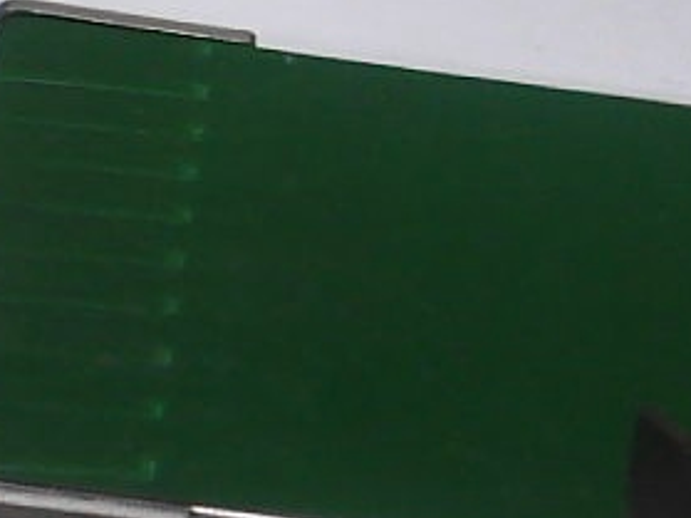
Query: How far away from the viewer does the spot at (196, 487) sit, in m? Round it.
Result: 0.29 m
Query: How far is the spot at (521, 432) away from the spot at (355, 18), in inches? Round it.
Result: 9 in
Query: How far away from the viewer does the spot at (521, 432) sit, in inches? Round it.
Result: 12 in
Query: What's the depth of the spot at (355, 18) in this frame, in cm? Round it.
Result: 48 cm
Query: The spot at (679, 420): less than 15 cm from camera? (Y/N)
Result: N
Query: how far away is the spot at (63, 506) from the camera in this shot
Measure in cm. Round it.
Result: 27 cm
